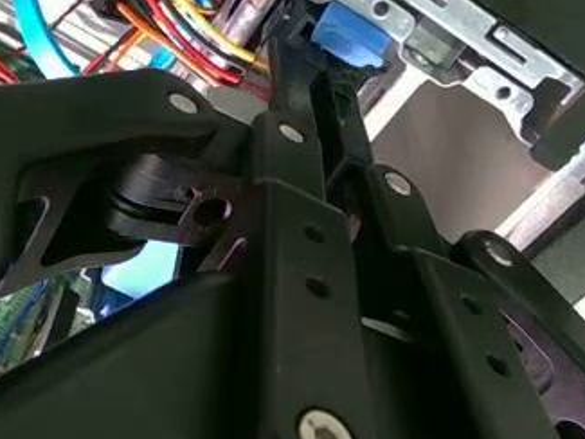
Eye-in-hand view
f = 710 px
<question>Depth to the spot at pixel (434, 170), please. A rough figure will do.</question>
<answer>Roughly 26 cm.</answer>
<question>depth from camera for the spot at pixel (63, 22)
A rough figure will do.</question>
<answer>31 cm or so.</answer>
<question>Hey, which is nearer the camera, the spot at pixel (546, 112) or the spot at pixel (33, 315)?</question>
<answer>I'd say the spot at pixel (546, 112).</answer>
